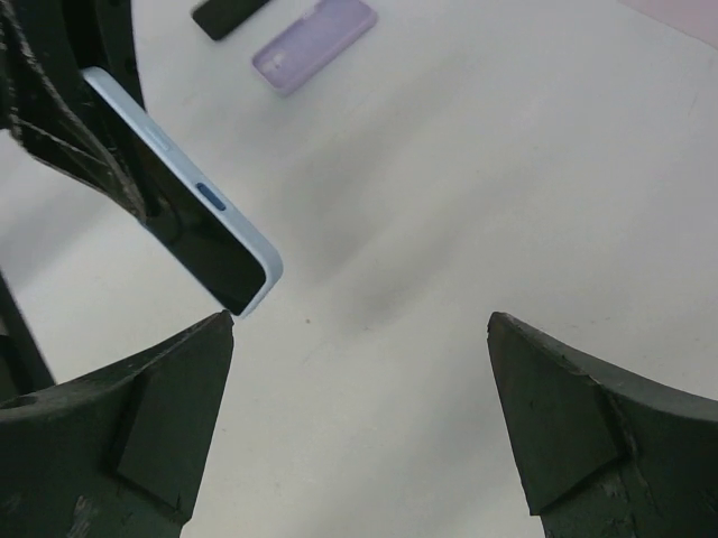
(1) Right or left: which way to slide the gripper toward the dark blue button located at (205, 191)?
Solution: Left
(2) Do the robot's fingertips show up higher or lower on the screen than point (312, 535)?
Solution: Higher
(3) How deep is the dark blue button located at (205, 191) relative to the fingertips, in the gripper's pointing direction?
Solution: Roughly 92 mm
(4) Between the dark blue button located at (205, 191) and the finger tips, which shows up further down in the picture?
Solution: The finger tips
